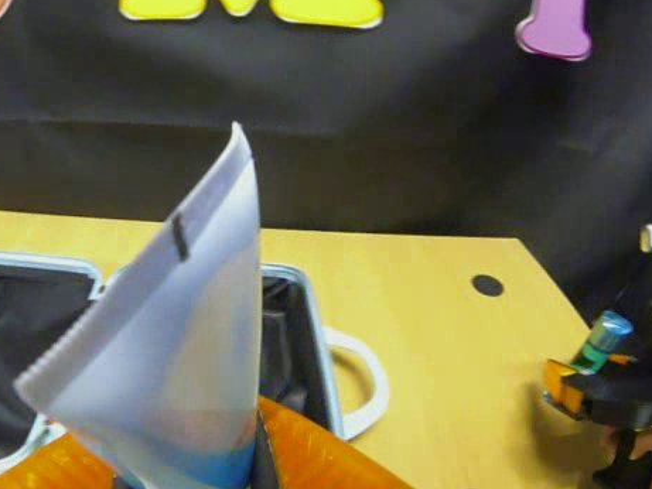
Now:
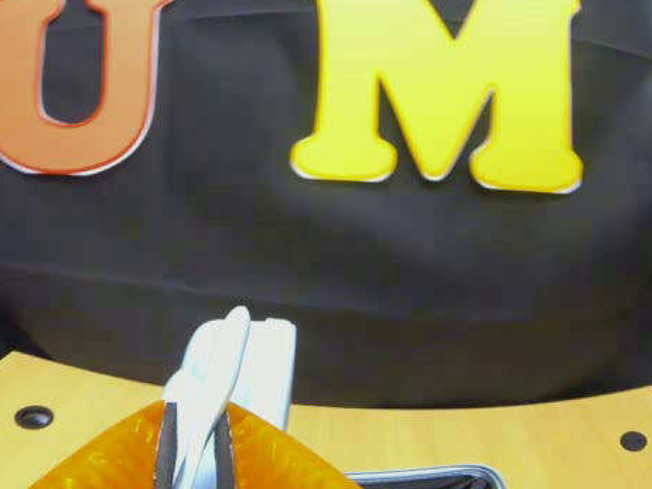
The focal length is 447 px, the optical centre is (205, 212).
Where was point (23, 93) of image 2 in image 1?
out of view
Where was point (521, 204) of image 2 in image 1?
[324, 36]
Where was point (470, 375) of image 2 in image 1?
[296, 188]
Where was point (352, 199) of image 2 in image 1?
[173, 35]
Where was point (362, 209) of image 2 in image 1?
[182, 42]
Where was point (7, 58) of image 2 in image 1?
out of view
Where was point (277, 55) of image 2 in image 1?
out of view
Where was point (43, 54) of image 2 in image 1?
out of view
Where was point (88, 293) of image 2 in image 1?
out of view
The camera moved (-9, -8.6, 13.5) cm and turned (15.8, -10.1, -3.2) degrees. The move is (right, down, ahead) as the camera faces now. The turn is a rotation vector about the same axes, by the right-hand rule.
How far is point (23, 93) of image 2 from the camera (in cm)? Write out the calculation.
Same point in image 1: out of view, so can't triangulate
Depth by eye ~ 52.4 cm
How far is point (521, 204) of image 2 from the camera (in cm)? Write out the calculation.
Same point in image 1: (324, 36)
Lens distortion: too large to triangulate
Depth by eye ~ 39.4 cm
